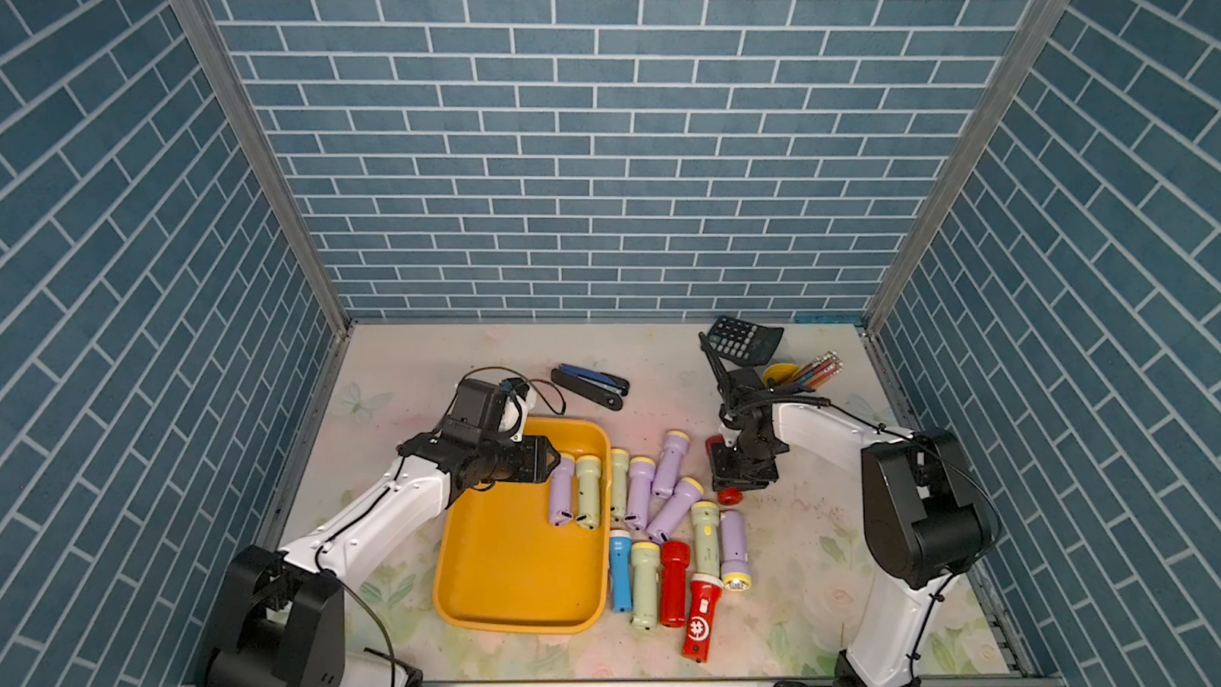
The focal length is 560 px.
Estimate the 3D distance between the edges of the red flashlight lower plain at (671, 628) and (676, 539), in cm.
12.9
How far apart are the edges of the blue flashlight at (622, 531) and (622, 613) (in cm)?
12.1
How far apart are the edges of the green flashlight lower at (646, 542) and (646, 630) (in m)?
0.123
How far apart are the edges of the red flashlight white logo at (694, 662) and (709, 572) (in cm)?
12.3
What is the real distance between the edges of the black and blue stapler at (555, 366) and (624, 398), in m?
0.154
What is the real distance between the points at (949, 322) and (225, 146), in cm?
128.4
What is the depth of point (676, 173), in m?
1.013
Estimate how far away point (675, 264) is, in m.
1.169
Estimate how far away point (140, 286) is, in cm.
71.6
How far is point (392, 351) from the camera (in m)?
1.199
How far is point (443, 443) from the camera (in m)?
0.642
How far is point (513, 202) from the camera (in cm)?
105.5
